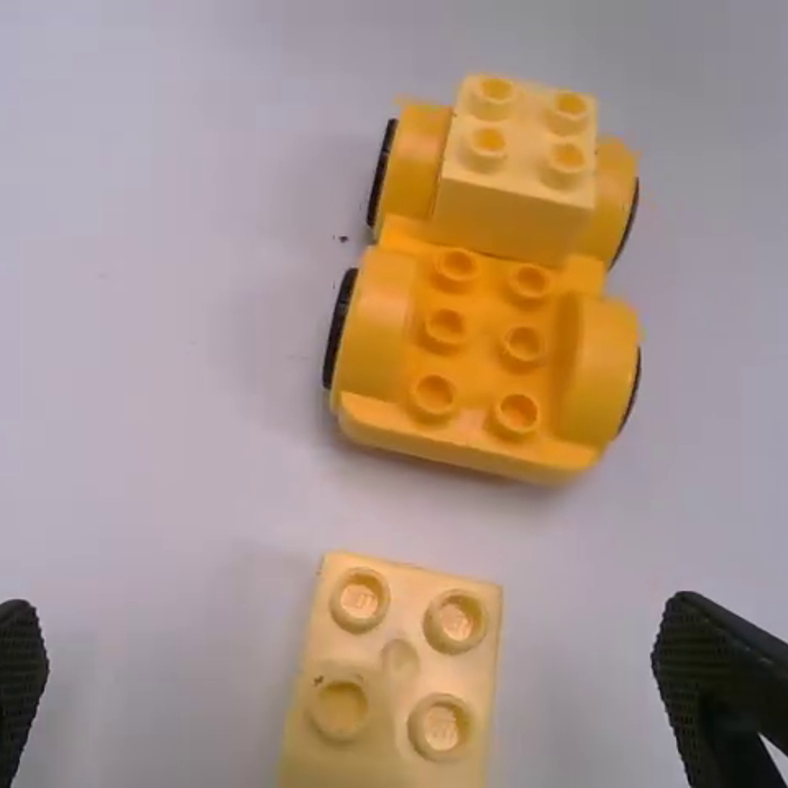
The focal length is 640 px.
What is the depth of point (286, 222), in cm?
17.0
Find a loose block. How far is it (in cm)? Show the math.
Location: (398, 659)
Opposite edges: (298, 668), (494, 685)
Apparent span = √((494 - 298)² + (685 - 668)²) = 197 px
Physical span ≈ 3.2 cm
Depth = focal length × physical span / apparent span = 640 × 3.2 / 197 = 10.4 cm
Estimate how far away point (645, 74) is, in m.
0.211
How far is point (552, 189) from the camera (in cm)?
12.7
